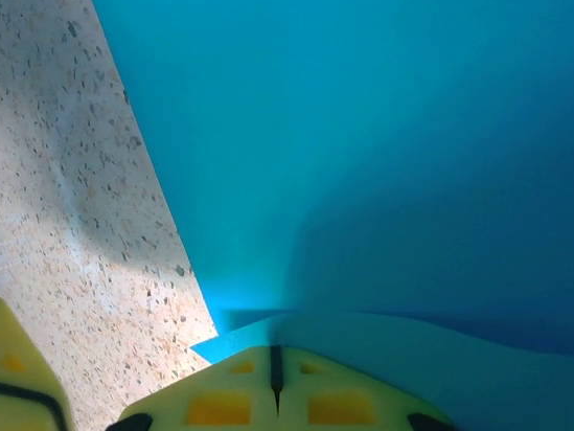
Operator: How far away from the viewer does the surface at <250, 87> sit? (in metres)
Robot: 0.076 metres
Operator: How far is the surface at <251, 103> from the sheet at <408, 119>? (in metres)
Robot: 0.031 metres
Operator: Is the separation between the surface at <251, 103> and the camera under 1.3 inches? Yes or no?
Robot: no
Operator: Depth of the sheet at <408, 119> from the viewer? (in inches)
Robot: 2.3 inches
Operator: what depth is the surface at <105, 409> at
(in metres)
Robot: 0.192 metres
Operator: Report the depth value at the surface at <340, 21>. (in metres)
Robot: 0.061 metres
